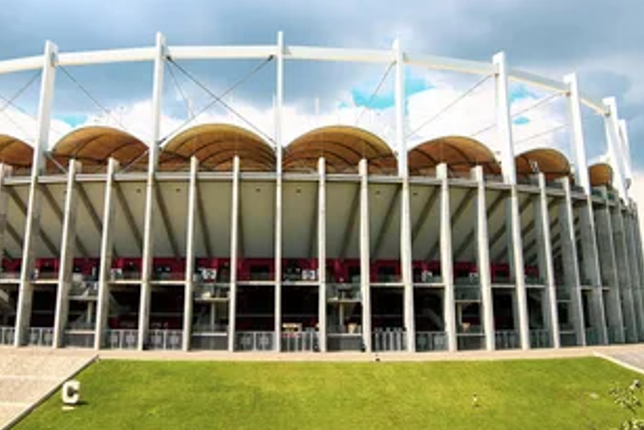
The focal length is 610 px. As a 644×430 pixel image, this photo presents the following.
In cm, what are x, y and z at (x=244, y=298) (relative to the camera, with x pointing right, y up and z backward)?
(-646, -678, -5041)

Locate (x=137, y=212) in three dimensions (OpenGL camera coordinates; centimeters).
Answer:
(-1374, 18, -4436)

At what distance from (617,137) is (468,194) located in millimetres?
24137

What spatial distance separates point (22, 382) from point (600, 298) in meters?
40.7

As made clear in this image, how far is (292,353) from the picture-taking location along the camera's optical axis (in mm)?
38622

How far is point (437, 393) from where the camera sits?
3253 cm

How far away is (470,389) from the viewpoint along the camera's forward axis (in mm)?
33320

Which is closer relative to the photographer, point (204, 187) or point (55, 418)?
point (55, 418)

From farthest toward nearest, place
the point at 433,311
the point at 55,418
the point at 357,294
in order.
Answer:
the point at 433,311 → the point at 357,294 → the point at 55,418

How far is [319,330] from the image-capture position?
39.0 m

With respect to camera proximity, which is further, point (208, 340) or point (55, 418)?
point (208, 340)

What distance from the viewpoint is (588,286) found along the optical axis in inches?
1922

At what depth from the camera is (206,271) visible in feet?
143

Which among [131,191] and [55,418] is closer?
[55,418]

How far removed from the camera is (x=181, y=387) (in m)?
32.0

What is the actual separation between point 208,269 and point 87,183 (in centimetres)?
1060

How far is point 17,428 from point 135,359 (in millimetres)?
8784

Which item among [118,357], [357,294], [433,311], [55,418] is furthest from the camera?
[433,311]

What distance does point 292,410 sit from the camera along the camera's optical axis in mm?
29728

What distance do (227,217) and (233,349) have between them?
33.9 ft

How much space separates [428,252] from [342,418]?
22.9 meters

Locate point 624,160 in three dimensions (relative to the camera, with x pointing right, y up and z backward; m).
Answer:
(30.01, 5.62, -62.14)

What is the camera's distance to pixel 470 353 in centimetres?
4039
